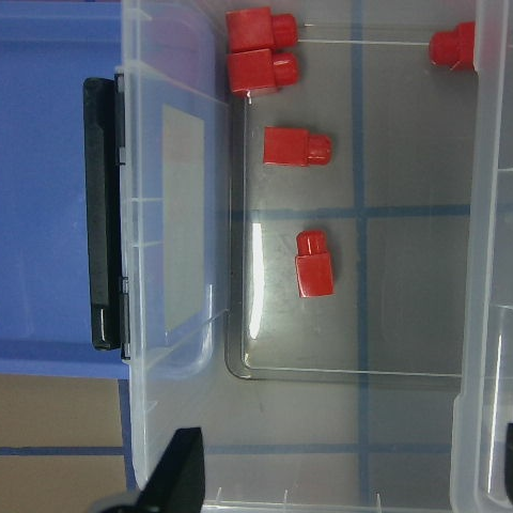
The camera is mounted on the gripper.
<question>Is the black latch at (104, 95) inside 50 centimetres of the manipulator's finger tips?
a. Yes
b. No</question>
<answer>a. Yes</answer>
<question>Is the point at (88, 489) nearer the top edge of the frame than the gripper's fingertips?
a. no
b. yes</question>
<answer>a. no</answer>
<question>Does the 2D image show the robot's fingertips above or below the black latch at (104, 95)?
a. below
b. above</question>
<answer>a. below</answer>
